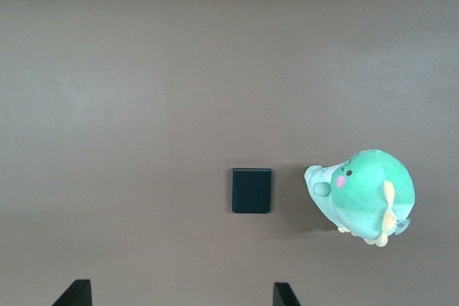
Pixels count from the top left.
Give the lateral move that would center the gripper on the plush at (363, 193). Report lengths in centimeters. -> 22.0 right
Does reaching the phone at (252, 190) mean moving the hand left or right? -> right
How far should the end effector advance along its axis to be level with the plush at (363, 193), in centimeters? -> 23.9
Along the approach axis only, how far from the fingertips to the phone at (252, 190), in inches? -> 16.2
